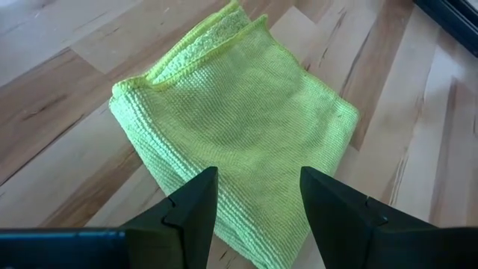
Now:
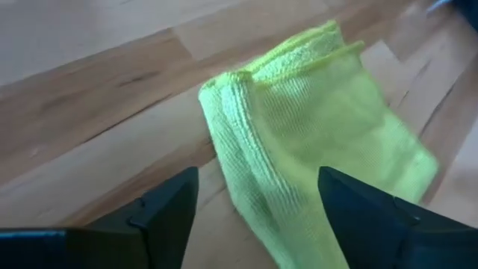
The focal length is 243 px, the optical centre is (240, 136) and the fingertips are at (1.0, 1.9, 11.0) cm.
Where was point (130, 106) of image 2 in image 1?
[43, 136]
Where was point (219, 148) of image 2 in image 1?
[141, 154]
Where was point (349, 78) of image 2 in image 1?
[260, 53]
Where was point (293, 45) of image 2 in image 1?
[194, 37]
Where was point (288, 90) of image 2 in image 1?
[193, 82]
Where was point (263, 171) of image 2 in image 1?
[178, 165]
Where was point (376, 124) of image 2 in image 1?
[295, 90]
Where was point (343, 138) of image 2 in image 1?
[262, 112]
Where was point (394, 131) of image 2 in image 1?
[313, 91]
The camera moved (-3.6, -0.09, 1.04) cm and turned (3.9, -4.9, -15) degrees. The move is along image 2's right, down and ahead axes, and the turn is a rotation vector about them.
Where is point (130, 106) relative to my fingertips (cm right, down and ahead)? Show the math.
In image 1: (43, 136)
Lens distortion: small
Corrected for the turn = (43, 136) rotated by (-3.9, 4.9, 15) degrees = (80, 107)
Parallax in x = 80 − 130 = -50 px
Pixels from centre = 80 − 240 = -160 px
Depth = (focal length × move right − pixels from centre × move ahead) / parallax = (243 × (-3.6) − (-160) × 1.04) / (-50) = (-874.8 − (-166.4)) / (-50) = -708.4 / (-50) = 14.2 cm
Right of the camera = (x − centre x) × depth / focal length = (130 − 240) × 14.2 / 243 = -6.4 cm
Down from the camera = (y − centre y) × depth / focal length = (106 − 136) × 14.2 / 243 = -1.8 cm
Offset = (right, down, depth) − fingertips = (-6.4, -1.8, 14.2) − (1.0, 1.9, 11.0) = (-7.4, -3.7, 3.2) cm
Would the fingertips close on that exact spot? no
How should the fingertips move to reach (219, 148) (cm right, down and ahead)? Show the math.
In image 1: (141, 154)
Lens distortion: small
Corrected for the turn = (141, 154) rotated by (-3.9, 4.9, 15) degrees = (161, 147)
Parallax in x = 161 − 219 = -58 px
Pixels from centre = 161 − 240 = -79 px
Depth = (focal length × move right − pixels from centre × move ahead) / parallax = (243 × (-3.6) − (-79) × 1.04) / (-58) = (-874.8 − (-82.16)) / (-58) = -792.64 / (-58) = 13.7 cm
Right of the camera = (x − centre x) × depth / focal length = (219 − 240) × 13.7 / 243 = -1.2 cm
Down from the camera = (y − centre y) × depth / focal length = (148 − 136) × 13.7 / 243 = 0.7 cm
Offset = (right, down, depth) − fingertips = (-1.2, 0.7, 13.7) − (1.0, 1.9, 11.0) = (-2.2, -1.2, 2.7) cm
Would the fingertips close on that exact spot? no
